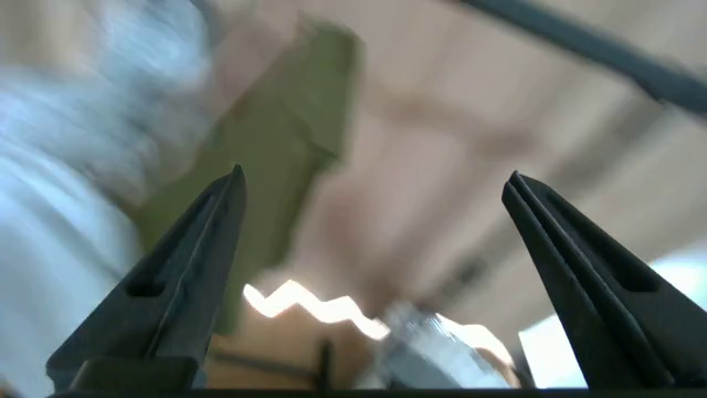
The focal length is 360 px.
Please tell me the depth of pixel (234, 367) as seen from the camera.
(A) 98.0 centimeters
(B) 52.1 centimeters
(A) 98.0 centimeters

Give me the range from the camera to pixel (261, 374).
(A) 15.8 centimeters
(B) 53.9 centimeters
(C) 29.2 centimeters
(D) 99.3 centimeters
(D) 99.3 centimeters

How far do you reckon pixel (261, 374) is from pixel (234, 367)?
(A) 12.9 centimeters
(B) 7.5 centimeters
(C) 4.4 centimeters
(B) 7.5 centimeters

